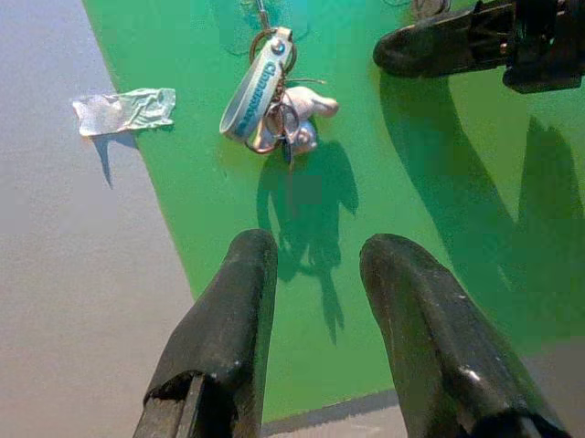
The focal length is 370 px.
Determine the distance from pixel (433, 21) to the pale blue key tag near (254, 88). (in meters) 0.103 m.
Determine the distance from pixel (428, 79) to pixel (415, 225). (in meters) 0.103 m.
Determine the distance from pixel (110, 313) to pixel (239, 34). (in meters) 0.219 m.
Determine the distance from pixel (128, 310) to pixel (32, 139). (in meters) 0.135 m.
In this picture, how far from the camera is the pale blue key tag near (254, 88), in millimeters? 206 mm.
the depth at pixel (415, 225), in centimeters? 27.8 cm.
